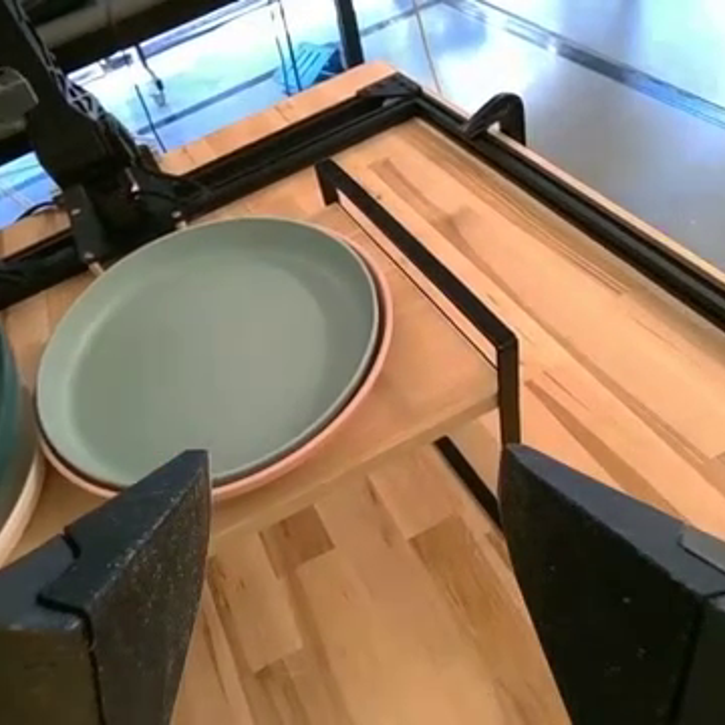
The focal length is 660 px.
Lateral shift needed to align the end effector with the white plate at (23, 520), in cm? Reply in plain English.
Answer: The left-right offset of the white plate at (23, 520) with respect to the end effector is 14.4 cm left.
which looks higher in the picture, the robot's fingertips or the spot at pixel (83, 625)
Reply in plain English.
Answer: The robot's fingertips are higher in the picture.
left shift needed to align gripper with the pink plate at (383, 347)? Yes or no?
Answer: no
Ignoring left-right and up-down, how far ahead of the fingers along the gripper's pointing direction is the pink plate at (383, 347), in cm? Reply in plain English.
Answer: For the fingertips to be even with the pink plate at (383, 347), the arm must advance 19.9 cm.
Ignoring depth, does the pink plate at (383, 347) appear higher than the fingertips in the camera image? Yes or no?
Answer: Yes.
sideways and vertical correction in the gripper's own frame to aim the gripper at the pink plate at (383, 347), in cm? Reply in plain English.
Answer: In gripper coordinates, pointing the fingers straight at the pink plate at (383, 347) calls for a shift of 3.1 cm right and 4.7 cm down.
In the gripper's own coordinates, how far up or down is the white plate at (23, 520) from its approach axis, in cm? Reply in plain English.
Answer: The up/down offset of the white plate at (23, 520) from the tool axis, in gripper coordinates, is 12.8 cm down.
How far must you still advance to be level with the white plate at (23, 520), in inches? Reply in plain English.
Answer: In the pointing direction, the distance still to close between the jaws and the white plate at (23, 520) is 6.9 in.
